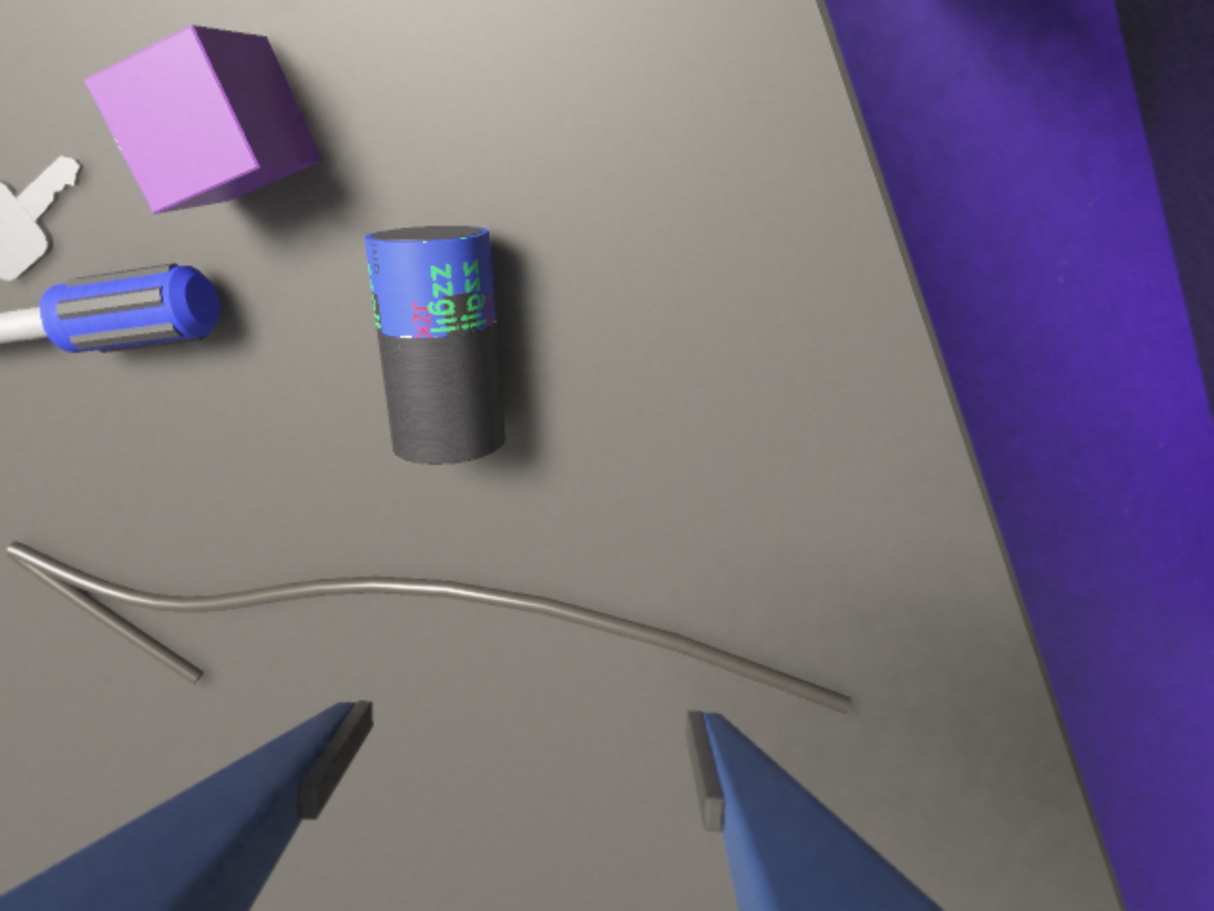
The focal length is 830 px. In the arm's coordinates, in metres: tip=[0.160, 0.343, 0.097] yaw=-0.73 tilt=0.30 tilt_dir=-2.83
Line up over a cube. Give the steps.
Cube: pixel (203, 118)
Spot straight below the gripper: (641, 416)
Offset right in the picture ~ -0.107 m
Offset up in the picture ~ 0.080 m
Picture right, in the arm's axes = (cos(yaw), sin(yaw)) = (cos(-0.73), sin(-0.73)) = (0.745, -0.667)
Picture up, in the arm's axes = (-sin(yaw), cos(yaw)) = (0.667, 0.745)
Move = offset right * picture right + offset up * picture up = -0.107 * (0.745, -0.667) + 0.080 * (0.667, 0.745) = (-0.026, 0.131) m
Target = tip + move = (0.160, 0.343) + (-0.026, 0.131) = (0.134, 0.474) m
Distance to move = sqrt((-0.026)**2 + 0.131**2) = 0.134 m
Lined up to begin with (within 0.02 m)? 0.134 >= 0.02, so no
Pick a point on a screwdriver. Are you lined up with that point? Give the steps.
Screwdriver: pixel (120, 310)
Spot straight below the gripper: (641, 416)
Offset right in the picture ~ -0.151 m
Offset up in the picture ~ 0.027 m
Picture right, in the arm's axes = (cos(yaw), sin(yaw)) = (cos(-0.73), sin(-0.73)) = (0.745, -0.667)
Picture up, in the arm's axes = (-sin(yaw), cos(yaw)) = (0.667, 0.745)
Move = offset right * picture right + offset up * picture up = -0.151 * (0.745, -0.667) + 0.027 * (0.667, 0.745) = (-0.094, 0.121) m
Target = tip + move = (0.160, 0.343) + (-0.094, 0.121) = (0.066, 0.464) m
Distance to move = sqrt((-0.094)**2 + 0.121**2) = 0.153 m
Lined up (within 0.02 m)? 0.153 >= 0.02, so no
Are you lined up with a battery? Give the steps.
Battery: pixel (437, 342)
Spot straight below the gripper: (641, 416)
Offset right in the picture ~ -0.052 m
Offset up in the picture ~ 0.028 m
Picture right, in the arm's axes = (cos(yaw), sin(yaw)) = (cos(-0.73), sin(-0.73)) = (0.745, -0.667)
Picture up, in the arm's axes = (-sin(yaw), cos(yaw)) = (0.667, 0.745)
Move = offset right * picture right + offset up * picture up = -0.052 * (0.745, -0.667) + 0.028 * (0.667, 0.745) = (-0.020, 0.056) m
Target = tip + move = (0.160, 0.343) + (-0.020, 0.056) = (0.140, 0.399) m
Distance to move = sqrt((-0.020)**2 + 0.056**2) = 0.059 m
Lined up (within 0.02 m)? 0.059 >= 0.02, so no
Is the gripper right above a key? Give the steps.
Key: pixel (25, 217)
Spot straight below the gripper: (641, 416)
Offset right in the picture ~ -0.193 m
Offset up in the picture ~ 0.050 m
Picture right, in the arm's axes = (cos(yaw), sin(yaw)) = (cos(-0.73), sin(-0.73)) = (0.745, -0.667)
Picture up, in the arm's axes = (-sin(yaw), cos(yaw)) = (0.667, 0.745)
Move = offset right * picture right + offset up * picture up = -0.193 * (0.745, -0.667) + 0.050 * (0.667, 0.745) = (-0.110, 0.166) m
Target = tip + move = (0.160, 0.343) + (-0.110, 0.166) = (0.050, 0.509) m
Distance to move = sqrt((-0.110)**2 + 0.166**2) = 0.199 m
Lined up (within 0.02 m)? 0.199 >= 0.02, so no
